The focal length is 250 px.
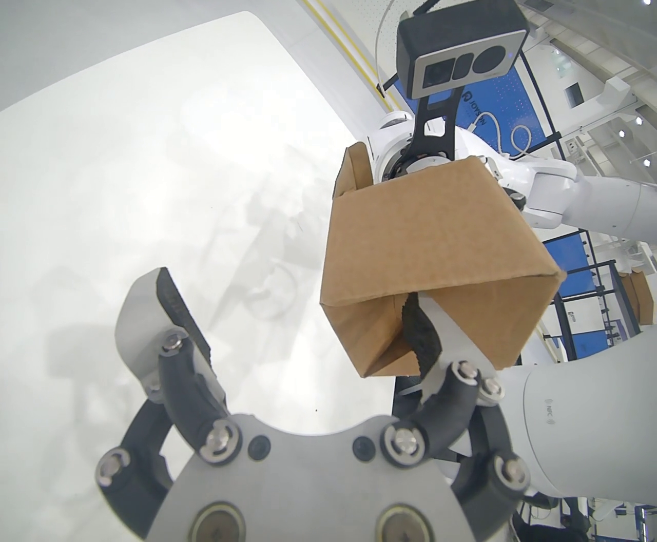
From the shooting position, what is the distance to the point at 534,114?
211.5cm

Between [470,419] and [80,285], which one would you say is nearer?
[470,419]

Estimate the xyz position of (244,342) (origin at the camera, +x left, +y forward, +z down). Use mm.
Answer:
(76, 269, 73)

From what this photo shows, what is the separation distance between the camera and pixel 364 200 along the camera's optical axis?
12.7 centimetres

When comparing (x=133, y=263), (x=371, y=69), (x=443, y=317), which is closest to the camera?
(x=443, y=317)

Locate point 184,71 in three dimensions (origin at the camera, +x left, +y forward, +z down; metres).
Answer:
(0.170, 0.306, -0.269)

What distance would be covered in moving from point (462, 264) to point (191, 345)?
0.098 metres

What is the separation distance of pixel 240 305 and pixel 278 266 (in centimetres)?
7.7

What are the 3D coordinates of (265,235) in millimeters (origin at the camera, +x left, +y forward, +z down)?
(64, 329, -53)

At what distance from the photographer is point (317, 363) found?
1.089 ft

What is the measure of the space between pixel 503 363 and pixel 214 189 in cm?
31.5

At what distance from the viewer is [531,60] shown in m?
3.173

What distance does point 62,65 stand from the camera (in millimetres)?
711

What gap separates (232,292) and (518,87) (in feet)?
10.116

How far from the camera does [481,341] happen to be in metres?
0.112

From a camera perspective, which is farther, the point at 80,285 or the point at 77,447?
the point at 80,285

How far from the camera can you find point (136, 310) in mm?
82

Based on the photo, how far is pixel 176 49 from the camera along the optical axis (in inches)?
12.01

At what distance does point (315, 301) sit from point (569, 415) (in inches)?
16.36

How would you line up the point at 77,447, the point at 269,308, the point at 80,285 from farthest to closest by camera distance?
1. the point at 269,308
2. the point at 80,285
3. the point at 77,447

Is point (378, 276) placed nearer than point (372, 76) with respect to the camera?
Yes

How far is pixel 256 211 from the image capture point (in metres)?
0.329

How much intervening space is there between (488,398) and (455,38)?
0.171 meters
